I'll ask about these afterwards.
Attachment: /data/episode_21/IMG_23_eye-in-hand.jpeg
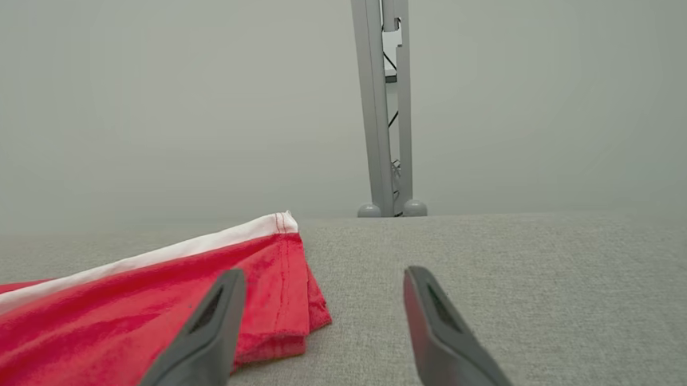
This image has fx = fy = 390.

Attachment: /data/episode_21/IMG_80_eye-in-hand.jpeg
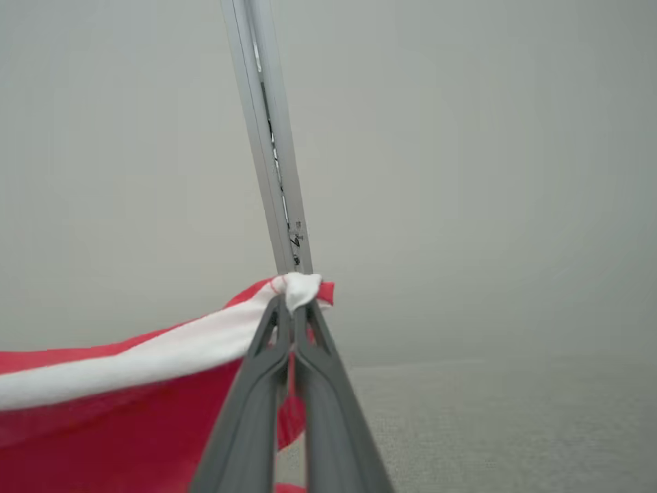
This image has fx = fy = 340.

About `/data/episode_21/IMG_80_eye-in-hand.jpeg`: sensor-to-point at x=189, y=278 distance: 0.660 m
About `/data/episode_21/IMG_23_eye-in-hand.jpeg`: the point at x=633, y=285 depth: 0.235 m
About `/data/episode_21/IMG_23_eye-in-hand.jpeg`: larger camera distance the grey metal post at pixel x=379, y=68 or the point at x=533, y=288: the grey metal post at pixel x=379, y=68
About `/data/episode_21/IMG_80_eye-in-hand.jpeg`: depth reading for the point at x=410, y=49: 0.548 m
